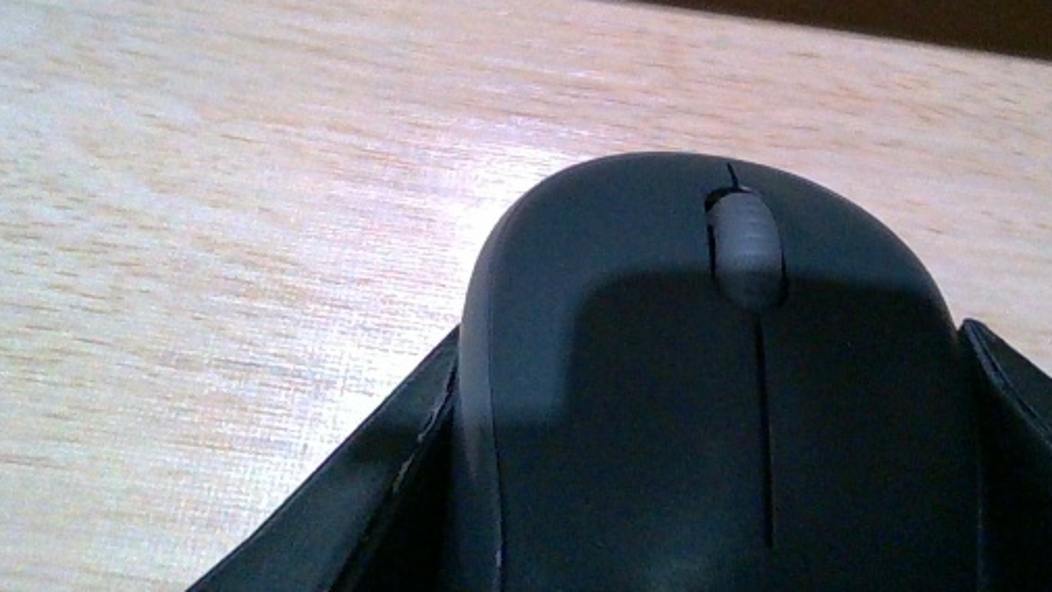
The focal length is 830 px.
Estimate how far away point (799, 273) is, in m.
0.087
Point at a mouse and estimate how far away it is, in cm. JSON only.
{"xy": [716, 460], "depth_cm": 7.4}
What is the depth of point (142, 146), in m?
0.123
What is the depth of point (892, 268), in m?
0.093
